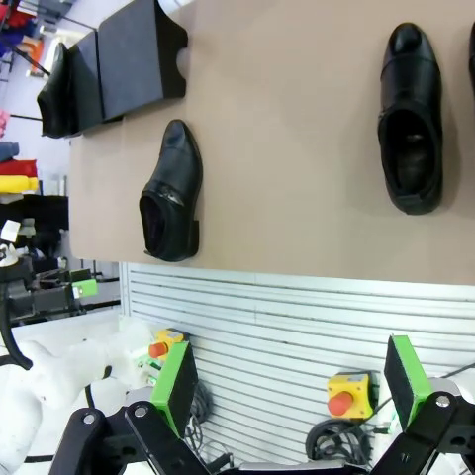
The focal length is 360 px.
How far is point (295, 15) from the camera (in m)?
0.537
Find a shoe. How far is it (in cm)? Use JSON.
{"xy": [171, 189], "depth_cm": 61.0}
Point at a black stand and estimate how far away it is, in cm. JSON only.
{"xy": [132, 59], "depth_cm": 63.6}
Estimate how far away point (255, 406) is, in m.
0.807
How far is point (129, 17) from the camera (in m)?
0.606
